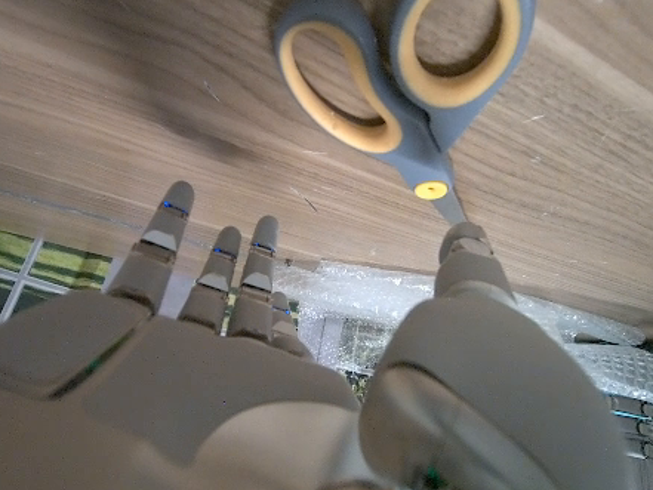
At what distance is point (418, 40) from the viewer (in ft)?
0.40

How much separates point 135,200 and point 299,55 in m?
0.24

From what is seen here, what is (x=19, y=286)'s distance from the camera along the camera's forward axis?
0.52 meters

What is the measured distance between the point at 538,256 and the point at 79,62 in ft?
1.08

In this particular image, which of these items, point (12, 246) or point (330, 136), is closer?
point (330, 136)

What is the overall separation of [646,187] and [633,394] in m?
0.25

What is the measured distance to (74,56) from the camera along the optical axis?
0.15 m

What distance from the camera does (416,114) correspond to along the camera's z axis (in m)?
0.14

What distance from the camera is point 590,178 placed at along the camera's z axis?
0.595 ft

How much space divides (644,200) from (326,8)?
0.20m

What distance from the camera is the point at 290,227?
30.4 cm

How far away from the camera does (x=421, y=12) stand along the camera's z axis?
104 mm

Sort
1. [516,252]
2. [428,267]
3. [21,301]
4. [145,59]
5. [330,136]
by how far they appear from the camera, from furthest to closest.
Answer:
[21,301]
[428,267]
[516,252]
[330,136]
[145,59]

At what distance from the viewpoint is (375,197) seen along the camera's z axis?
0.754 feet

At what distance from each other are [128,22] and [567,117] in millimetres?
183

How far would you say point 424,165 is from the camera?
16.3cm

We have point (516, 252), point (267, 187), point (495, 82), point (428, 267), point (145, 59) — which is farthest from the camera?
point (428, 267)

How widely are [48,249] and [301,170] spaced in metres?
0.58

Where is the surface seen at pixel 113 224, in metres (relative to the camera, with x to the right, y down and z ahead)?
(-0.257, -0.023, 0.380)

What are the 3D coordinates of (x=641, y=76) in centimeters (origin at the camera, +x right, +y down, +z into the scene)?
(10.9, -5.4, 12.5)

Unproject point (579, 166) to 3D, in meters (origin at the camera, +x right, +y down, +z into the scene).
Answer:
(0.124, -0.035, 0.174)

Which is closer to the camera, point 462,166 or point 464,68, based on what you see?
point 464,68

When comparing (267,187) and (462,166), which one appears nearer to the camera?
(462,166)
